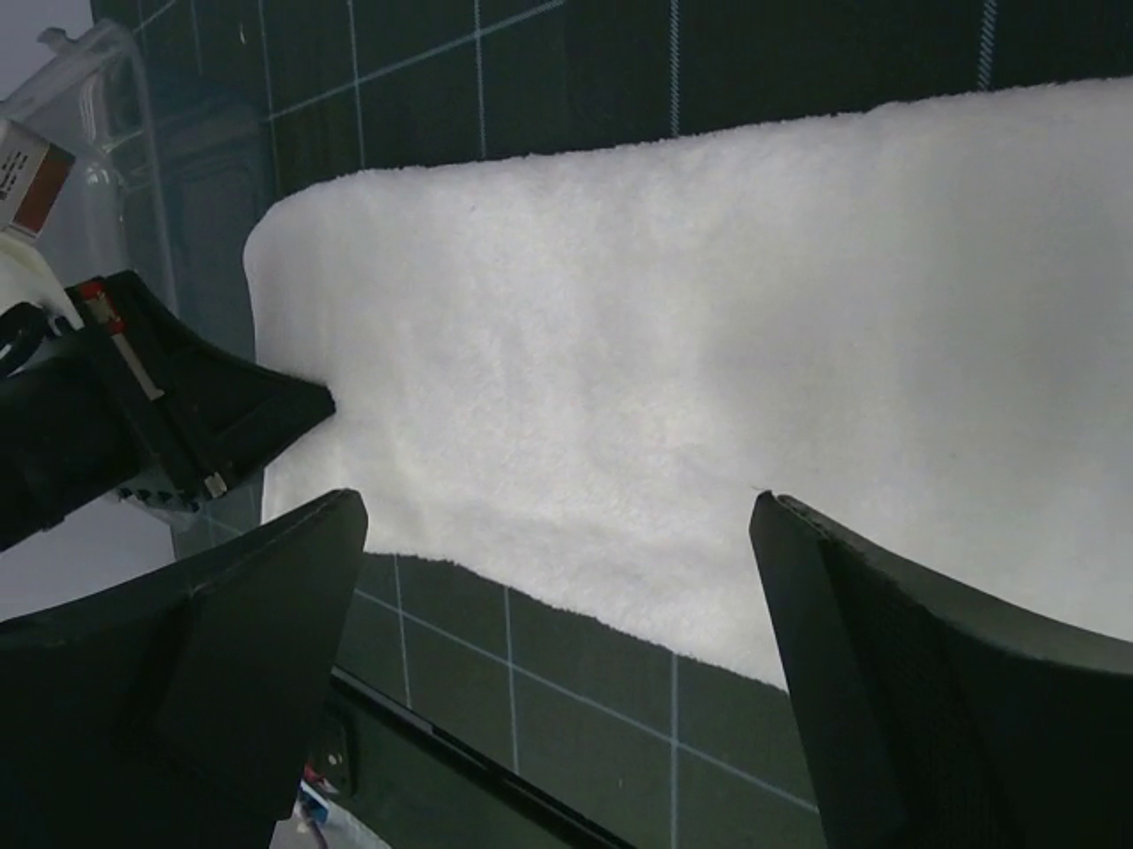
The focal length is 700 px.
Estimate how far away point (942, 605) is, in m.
0.09
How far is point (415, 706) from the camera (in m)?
0.47
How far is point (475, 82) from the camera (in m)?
0.33
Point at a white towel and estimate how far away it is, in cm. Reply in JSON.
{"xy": [863, 317], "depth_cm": 21.1}
